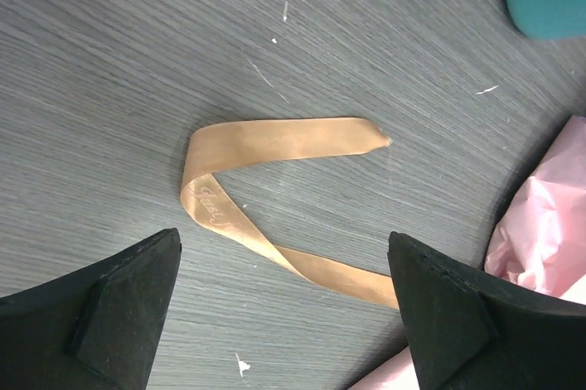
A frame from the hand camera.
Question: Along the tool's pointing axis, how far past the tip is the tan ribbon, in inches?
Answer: 3.0

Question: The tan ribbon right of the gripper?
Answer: no

